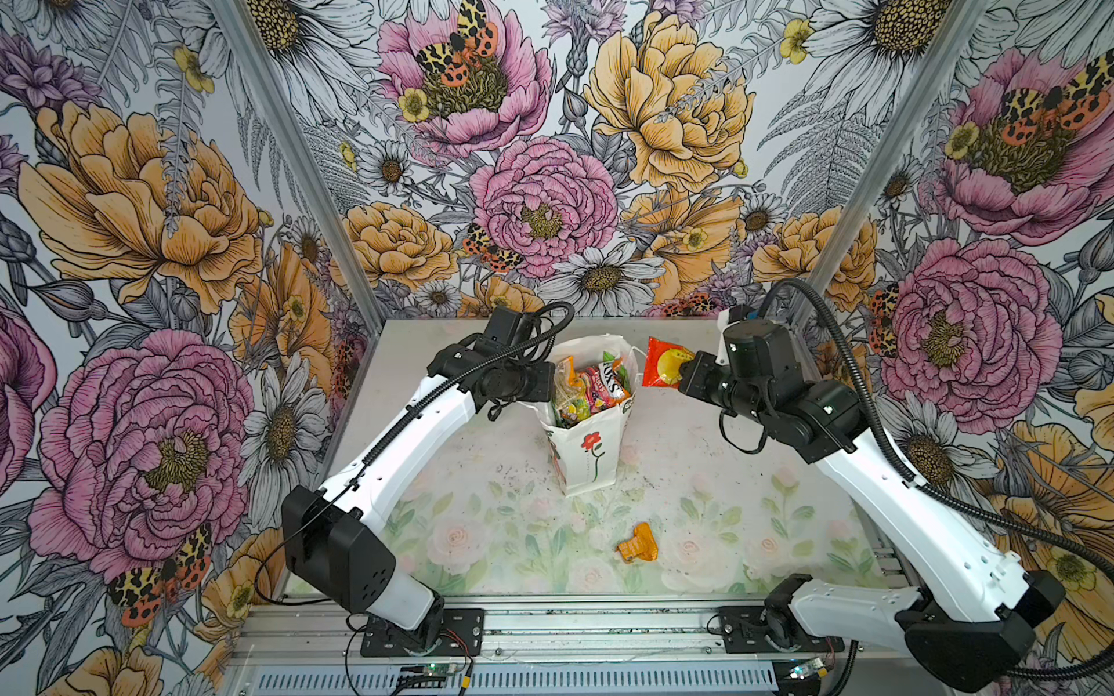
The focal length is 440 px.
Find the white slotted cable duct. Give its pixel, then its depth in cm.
(747, 677), 72.3 cm
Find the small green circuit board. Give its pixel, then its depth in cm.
(800, 671), 72.9 cm
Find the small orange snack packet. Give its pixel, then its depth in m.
(642, 546), 0.838 m
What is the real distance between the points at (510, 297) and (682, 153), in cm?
55.5
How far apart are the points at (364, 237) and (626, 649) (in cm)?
102.9
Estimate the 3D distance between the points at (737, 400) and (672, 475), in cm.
44.4
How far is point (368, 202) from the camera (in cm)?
98.7
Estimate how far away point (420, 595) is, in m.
0.623
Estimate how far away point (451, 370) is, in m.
0.540
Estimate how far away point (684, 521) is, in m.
0.880
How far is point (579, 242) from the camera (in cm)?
108.1
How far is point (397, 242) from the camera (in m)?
1.068
